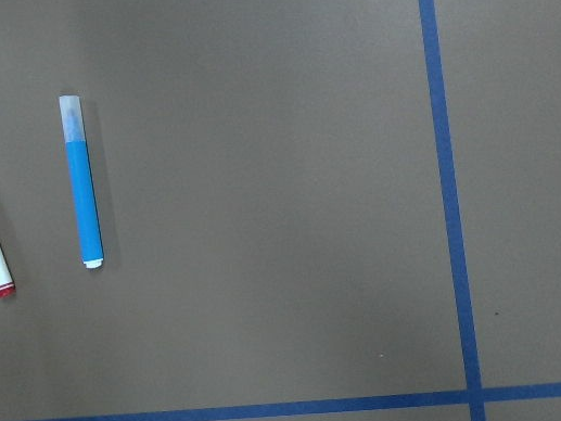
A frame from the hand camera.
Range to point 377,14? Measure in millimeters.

353 mm or so.

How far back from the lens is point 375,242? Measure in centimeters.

I'd say 36.4 cm.

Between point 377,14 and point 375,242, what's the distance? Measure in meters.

approx 0.161 m

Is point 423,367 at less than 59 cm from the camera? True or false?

true

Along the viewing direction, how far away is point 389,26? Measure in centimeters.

35.3 cm.

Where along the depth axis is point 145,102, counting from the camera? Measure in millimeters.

It's roughly 378 mm from the lens.

